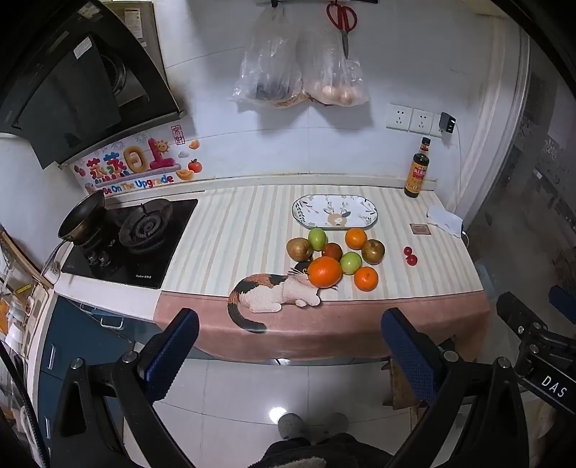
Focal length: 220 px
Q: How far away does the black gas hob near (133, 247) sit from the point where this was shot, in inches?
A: 25.4
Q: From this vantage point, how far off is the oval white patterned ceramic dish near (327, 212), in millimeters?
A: 715
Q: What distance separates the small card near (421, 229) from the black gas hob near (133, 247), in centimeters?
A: 100.0
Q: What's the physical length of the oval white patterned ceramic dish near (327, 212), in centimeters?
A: 27.8
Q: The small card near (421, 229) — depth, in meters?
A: 0.653
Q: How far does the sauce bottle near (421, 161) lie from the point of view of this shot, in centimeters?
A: 64.3
